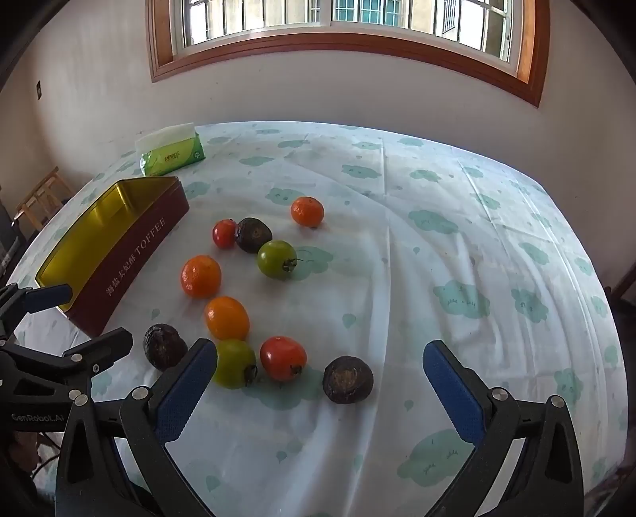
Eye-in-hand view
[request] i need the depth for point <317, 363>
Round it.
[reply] Looks like 18cm.
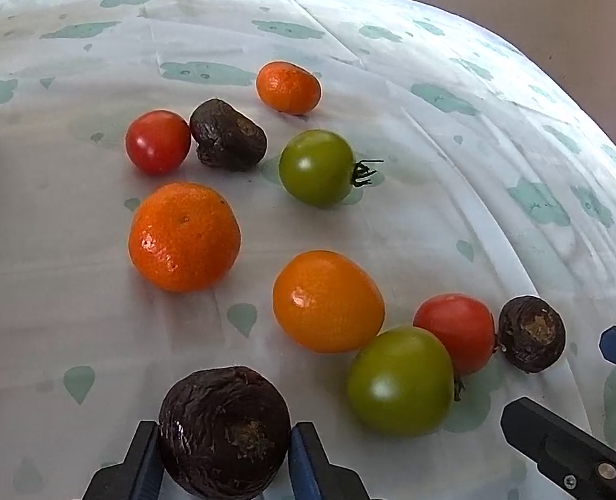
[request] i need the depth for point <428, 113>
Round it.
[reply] Looks like 30cm.
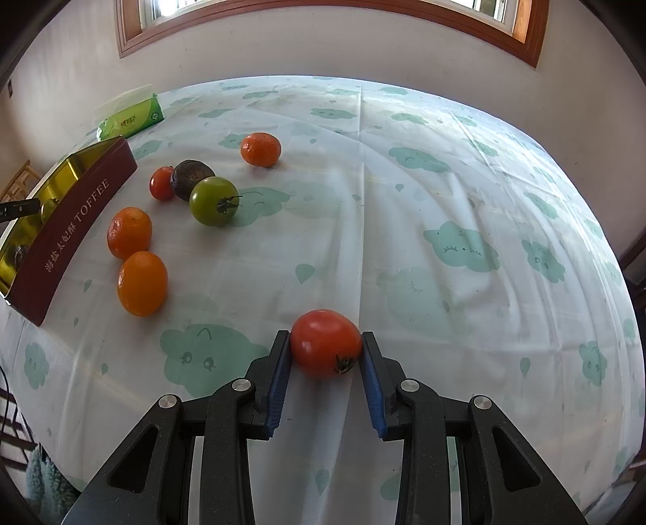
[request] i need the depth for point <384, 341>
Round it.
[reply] Looks like 13cm.
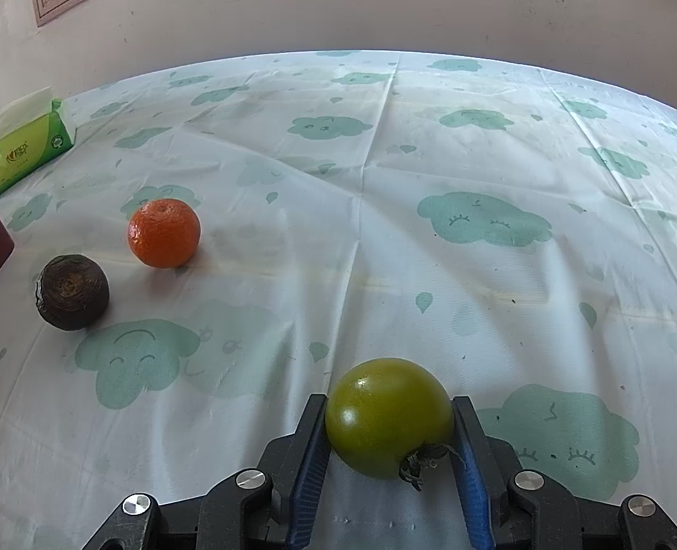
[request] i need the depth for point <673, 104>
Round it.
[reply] Looks like 51cm.
